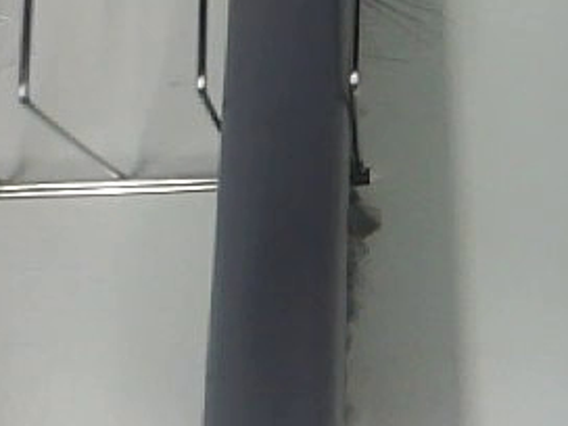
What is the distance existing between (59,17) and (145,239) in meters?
0.076

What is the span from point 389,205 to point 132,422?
0.100 m

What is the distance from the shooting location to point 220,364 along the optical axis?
0.749ft

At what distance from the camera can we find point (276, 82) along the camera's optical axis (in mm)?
239

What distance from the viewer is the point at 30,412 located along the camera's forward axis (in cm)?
32.5

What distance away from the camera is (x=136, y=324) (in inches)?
12.78

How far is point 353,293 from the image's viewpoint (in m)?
0.319

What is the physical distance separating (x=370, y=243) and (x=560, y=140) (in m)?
0.067

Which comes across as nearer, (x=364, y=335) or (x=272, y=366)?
(x=272, y=366)

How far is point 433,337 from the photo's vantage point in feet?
1.034

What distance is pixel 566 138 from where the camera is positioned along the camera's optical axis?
316 millimetres

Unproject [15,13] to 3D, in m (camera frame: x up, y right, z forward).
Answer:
(0.063, -0.084, 0.336)

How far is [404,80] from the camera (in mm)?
322

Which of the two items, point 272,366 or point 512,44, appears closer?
point 272,366

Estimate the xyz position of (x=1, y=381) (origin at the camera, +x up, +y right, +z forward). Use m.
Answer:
(-0.049, -0.083, 0.327)

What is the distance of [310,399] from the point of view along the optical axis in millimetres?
222

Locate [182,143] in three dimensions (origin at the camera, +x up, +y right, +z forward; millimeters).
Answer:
(22, -31, 328)

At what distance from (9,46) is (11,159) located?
1.41 inches

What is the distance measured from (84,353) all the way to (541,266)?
0.140 m

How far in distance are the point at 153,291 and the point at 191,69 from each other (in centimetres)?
6.9
